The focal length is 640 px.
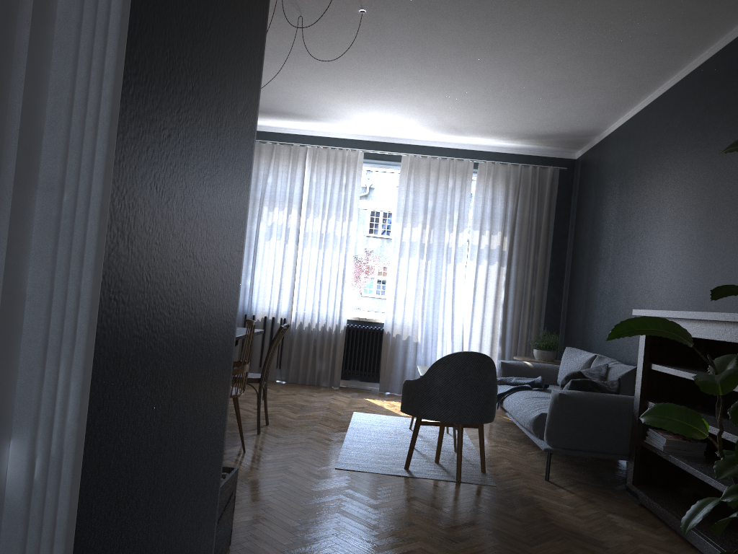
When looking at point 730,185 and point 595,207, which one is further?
point 595,207

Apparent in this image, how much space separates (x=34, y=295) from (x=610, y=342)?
5.63 meters

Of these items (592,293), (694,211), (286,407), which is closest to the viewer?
(694,211)

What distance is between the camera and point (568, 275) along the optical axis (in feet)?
24.3

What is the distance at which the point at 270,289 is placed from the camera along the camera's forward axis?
751 centimetres

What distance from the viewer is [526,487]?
13.0ft

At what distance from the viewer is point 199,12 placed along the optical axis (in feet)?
4.64

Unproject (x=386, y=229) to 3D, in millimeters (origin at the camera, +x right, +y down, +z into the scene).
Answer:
(216, -712, 7828)

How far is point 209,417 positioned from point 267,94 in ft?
16.8

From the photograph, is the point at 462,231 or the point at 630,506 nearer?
the point at 630,506

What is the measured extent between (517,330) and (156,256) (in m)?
6.40

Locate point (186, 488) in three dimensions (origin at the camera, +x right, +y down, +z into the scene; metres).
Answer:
(-0.48, 0.53, 1.67)

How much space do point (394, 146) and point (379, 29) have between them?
305 centimetres

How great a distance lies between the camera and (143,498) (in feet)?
4.46

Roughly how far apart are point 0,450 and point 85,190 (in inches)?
14.2

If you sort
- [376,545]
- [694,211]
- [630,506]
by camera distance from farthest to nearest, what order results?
[694,211] > [630,506] > [376,545]

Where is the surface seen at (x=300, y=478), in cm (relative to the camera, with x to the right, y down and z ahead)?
(-40, 110, 369)

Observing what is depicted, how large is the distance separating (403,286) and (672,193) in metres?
3.30

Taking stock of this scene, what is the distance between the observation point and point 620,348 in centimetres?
554

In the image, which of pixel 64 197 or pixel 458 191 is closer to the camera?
pixel 64 197

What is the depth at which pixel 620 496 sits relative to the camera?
398cm

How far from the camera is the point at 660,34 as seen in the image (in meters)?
4.24

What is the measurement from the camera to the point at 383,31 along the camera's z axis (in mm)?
4613
